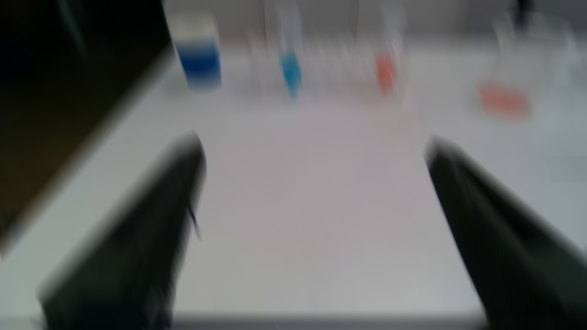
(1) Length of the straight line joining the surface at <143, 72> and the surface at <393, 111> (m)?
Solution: About 2.553m.
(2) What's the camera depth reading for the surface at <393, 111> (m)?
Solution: Estimated at 0.436m.
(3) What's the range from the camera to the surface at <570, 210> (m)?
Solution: Maybe 0.290m.
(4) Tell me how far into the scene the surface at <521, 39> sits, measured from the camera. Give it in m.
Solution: I'd estimate 0.375m.
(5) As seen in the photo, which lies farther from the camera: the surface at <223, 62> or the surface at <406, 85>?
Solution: the surface at <223, 62>
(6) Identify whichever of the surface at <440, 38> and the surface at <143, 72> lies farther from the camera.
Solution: The surface at <143, 72>, by depth.
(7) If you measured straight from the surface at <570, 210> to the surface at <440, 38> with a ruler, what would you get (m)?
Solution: The distance is about 0.992m.
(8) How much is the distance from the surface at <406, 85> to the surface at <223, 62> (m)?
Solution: Best guess: 0.354m.
